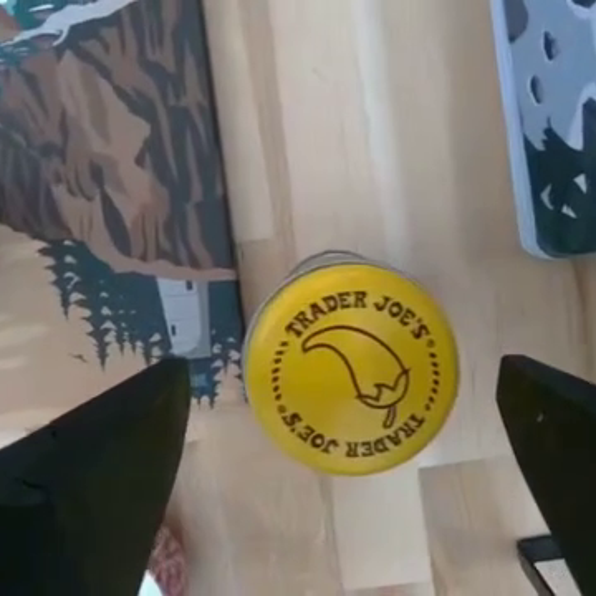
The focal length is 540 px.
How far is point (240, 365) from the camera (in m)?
0.23
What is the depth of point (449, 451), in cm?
23.6
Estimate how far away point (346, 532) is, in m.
0.24
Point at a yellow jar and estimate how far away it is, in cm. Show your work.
Location: (351, 341)
Edges: (272, 296), (431, 439)
Apparent span = √((431 − 272)² + (439 − 296)²) = 214 px
True span ≈ 4.9 cm
Distance = focal length × true span / apparent span = 540 × 4.9 / 214 = 12.4 cm
